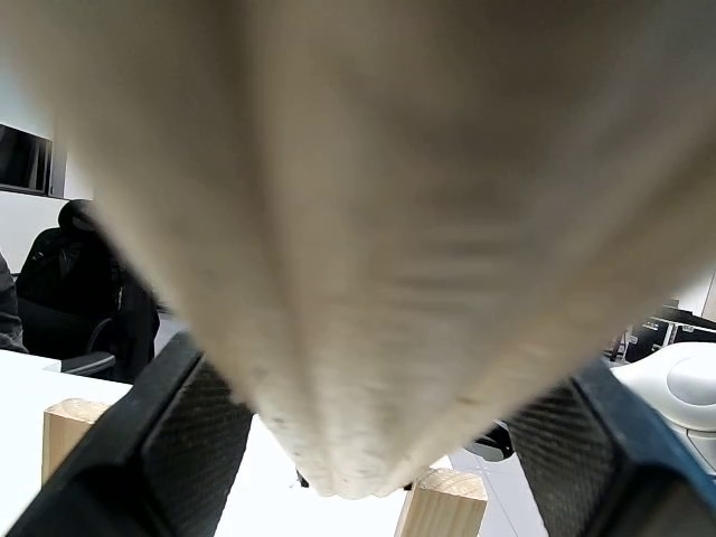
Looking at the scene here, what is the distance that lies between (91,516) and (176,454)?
0.040ft

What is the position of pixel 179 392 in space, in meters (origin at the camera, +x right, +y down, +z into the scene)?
(-0.032, 0.017, 0.057)

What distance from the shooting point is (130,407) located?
0.06 m

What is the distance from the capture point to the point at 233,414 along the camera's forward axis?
0.07 meters

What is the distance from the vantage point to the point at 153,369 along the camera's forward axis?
6.2 centimetres

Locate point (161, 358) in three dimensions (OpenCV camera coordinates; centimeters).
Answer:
(-3.9, 1.3, 6.4)

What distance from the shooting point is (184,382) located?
59 mm

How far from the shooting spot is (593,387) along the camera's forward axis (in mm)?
60

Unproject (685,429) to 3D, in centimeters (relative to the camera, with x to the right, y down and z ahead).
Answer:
(21.7, 9.5, 23.0)

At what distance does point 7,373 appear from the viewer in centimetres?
59.6

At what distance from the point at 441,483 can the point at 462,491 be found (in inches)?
0.43

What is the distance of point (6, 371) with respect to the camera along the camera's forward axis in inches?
23.57

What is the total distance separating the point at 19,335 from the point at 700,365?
1351mm

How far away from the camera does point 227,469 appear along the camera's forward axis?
0.233ft

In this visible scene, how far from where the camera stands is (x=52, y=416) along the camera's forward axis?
167mm
